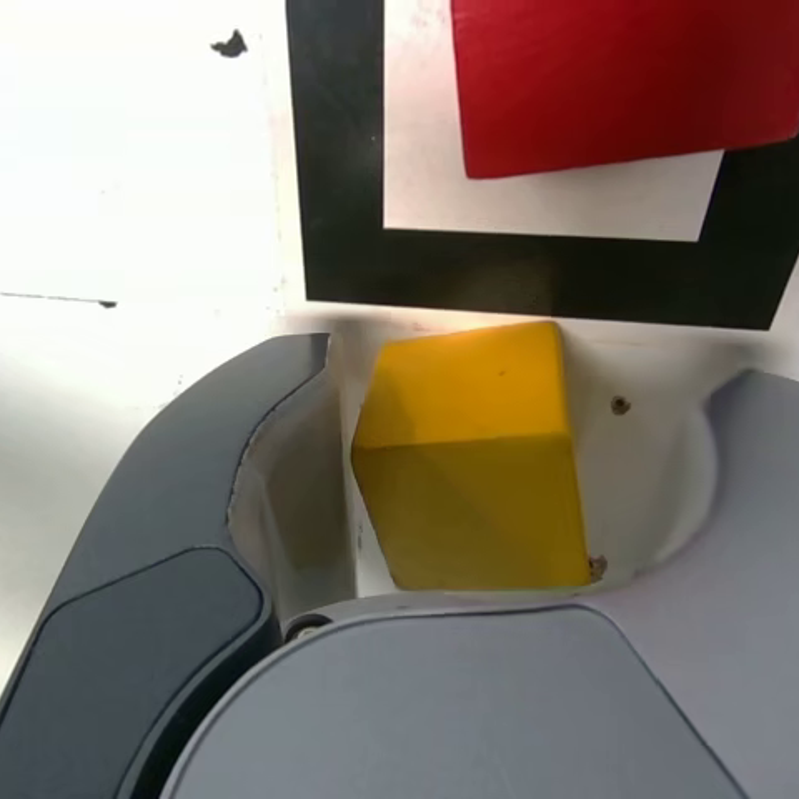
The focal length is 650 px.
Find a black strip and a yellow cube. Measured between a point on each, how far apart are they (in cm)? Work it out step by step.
Black strip: pixel (724, 278), depth ≈ 12.7 cm
Yellow cube: pixel (465, 473), depth ≈ 11.5 cm
Offset across the image ≈ 6.5 cm
Depth offset = 12.7 - 11.5 = 1.2 cm
Distance = √(offset across the image² + depth offset²) = √(6.5² + 1.2²) = 6.6 cm
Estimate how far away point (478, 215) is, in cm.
13.1
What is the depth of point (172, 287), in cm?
15.7
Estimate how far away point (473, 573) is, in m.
0.127
